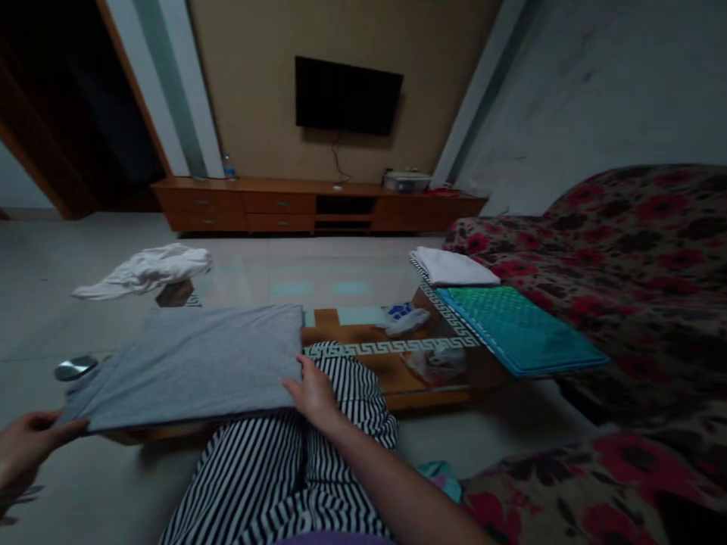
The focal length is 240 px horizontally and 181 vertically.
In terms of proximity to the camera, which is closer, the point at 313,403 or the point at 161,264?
the point at 313,403

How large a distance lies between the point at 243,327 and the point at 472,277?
2.253 ft

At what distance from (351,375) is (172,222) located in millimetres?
2007

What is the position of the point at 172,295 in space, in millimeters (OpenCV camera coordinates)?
(-598, 97, 686)

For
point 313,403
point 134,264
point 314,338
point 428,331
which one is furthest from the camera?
point 428,331

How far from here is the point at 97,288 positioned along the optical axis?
20.34 inches

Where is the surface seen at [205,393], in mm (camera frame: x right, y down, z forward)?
(-255, 260, 347)

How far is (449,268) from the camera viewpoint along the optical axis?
80.8 cm

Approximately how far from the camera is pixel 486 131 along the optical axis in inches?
81.59

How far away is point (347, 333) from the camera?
2.937ft

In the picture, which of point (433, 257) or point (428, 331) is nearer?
point (433, 257)

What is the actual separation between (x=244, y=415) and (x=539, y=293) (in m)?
1.07

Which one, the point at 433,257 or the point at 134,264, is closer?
the point at 134,264

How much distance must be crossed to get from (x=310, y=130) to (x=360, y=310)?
1.95m

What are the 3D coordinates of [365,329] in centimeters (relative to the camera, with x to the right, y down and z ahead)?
(0.7, 30.7, 94.7)

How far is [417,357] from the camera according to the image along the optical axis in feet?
2.52

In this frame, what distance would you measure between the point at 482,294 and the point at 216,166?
2.08 m

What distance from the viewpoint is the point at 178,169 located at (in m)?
1.68

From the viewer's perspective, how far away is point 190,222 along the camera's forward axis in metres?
1.71

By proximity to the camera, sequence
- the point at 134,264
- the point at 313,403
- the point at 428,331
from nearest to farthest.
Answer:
the point at 313,403 < the point at 134,264 < the point at 428,331

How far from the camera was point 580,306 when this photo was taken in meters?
0.88

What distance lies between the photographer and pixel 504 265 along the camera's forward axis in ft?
3.62

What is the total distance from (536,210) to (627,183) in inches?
30.69
